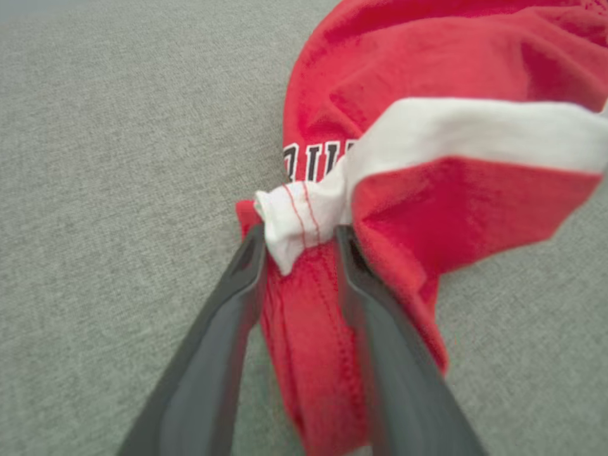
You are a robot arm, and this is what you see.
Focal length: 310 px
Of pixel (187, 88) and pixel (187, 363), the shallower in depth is pixel (187, 363).
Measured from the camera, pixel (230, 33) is 19.5 cm away.
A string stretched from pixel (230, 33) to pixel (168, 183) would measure 13.3 cm.
